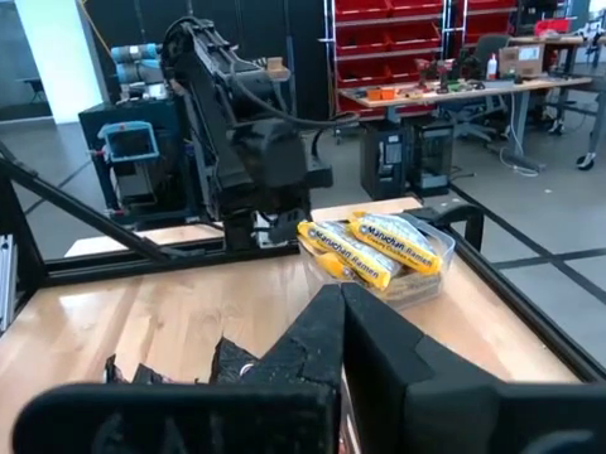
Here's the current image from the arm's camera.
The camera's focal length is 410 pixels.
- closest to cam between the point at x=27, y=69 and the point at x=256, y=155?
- Closer: the point at x=256, y=155
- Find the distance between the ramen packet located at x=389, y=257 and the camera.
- 52 cm or so.
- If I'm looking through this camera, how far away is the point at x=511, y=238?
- Roughly 243 cm from the viewpoint.
